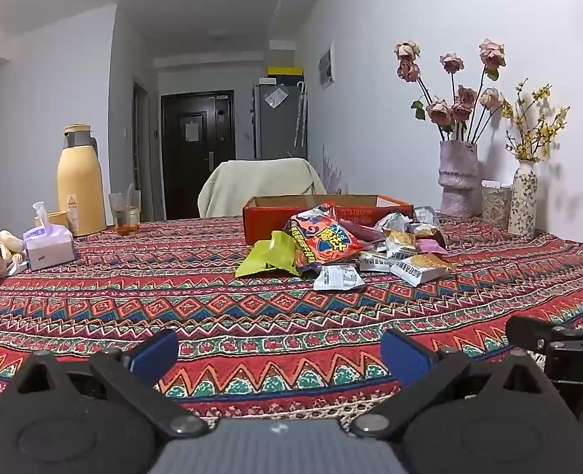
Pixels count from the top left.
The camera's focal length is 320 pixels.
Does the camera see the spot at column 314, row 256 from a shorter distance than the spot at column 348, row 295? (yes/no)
No
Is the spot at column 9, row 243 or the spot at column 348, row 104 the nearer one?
The spot at column 9, row 243
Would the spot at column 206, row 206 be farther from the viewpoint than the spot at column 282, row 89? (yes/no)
No
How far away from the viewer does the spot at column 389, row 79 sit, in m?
1.47 m
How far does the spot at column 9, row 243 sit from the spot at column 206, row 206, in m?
1.04 m
